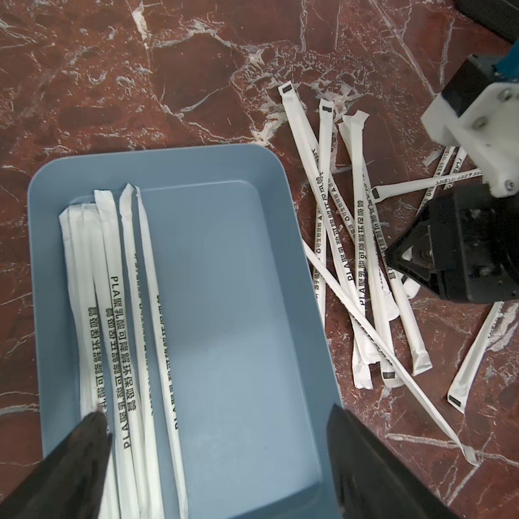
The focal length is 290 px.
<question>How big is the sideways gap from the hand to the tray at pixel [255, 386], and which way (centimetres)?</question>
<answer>Right: 2.8 centimetres.</answer>
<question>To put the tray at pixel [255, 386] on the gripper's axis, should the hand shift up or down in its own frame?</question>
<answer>Down.</answer>
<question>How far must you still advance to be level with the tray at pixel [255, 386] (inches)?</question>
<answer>Around 3.8 inches.</answer>
